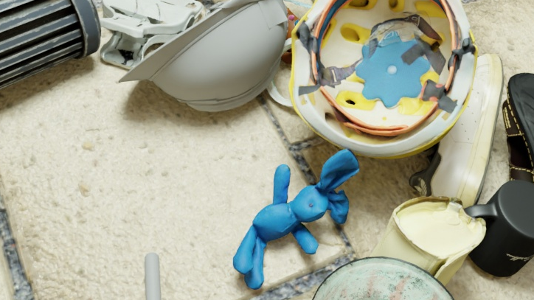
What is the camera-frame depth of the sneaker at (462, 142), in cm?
87.1
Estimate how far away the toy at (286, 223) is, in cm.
75.2
